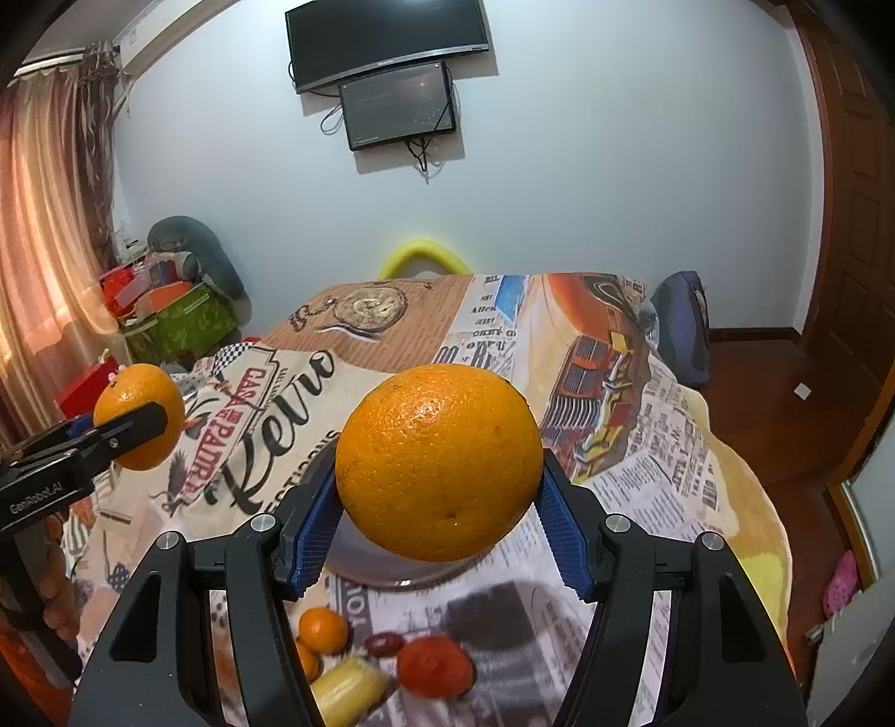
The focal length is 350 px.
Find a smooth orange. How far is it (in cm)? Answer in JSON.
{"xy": [439, 455], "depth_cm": 8.5}
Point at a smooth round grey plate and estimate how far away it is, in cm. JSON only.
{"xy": [356, 558], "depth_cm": 24.3}
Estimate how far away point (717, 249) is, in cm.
108.6
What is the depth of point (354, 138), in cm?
101.0
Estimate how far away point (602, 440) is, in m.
0.314
